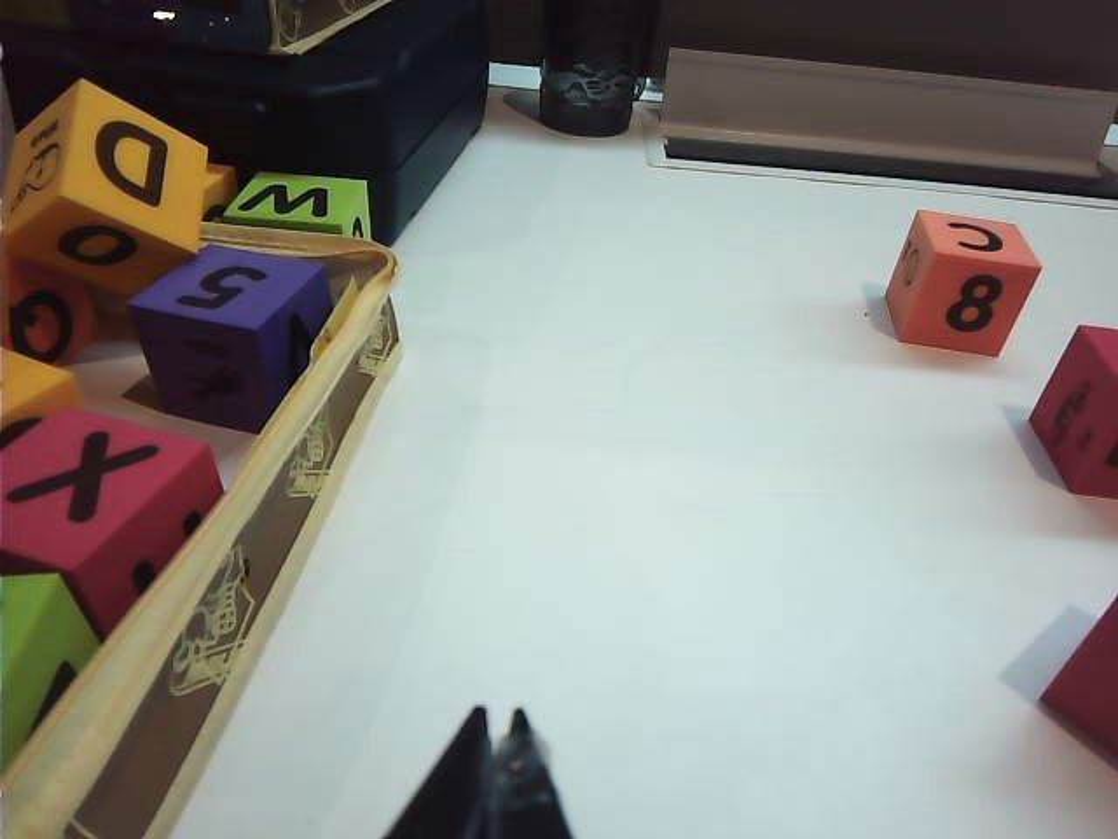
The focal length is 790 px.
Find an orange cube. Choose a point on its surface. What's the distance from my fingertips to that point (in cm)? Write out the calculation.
Where the fingertips would meet: pixel (496, 739), depth ≈ 9.5 cm
Orange cube: pixel (965, 275), depth ≈ 38.0 cm
Forward = object depth − fingertip depth = 38.0 − 9.5 = 28.5 cm
Right of the fingertips ≈ 19.6 cm
Down from the fingertips ≈ -10.8 cm
Total distance = √(forward² + right² + down²) = √(28.5² + 19.6² + (-10.8)²) = 36.2 cm
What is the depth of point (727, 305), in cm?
42.4
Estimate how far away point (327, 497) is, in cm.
28.3
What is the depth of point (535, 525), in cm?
28.4
